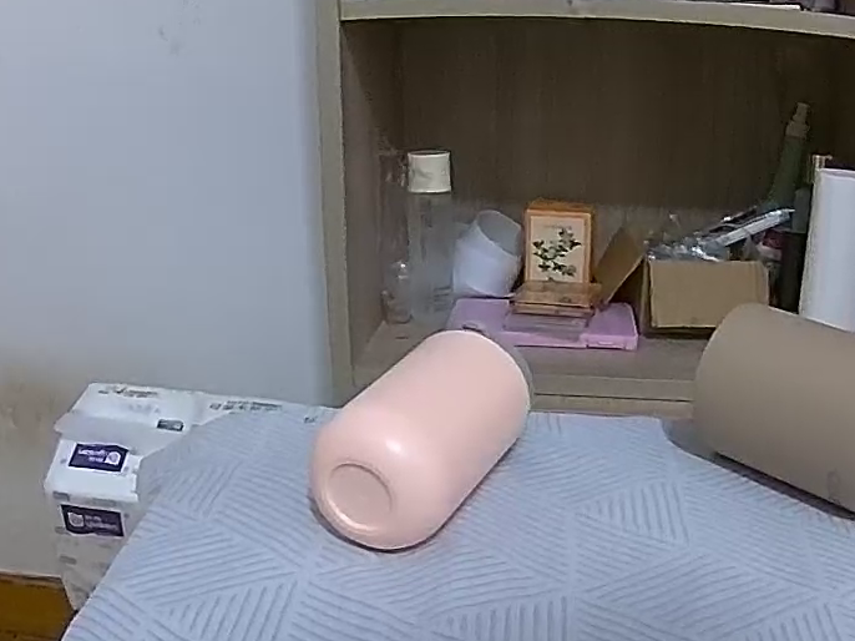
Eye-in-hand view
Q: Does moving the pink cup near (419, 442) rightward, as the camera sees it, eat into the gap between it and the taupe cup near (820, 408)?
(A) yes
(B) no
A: (A) yes
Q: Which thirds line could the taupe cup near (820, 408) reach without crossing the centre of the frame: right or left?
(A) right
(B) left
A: (A) right
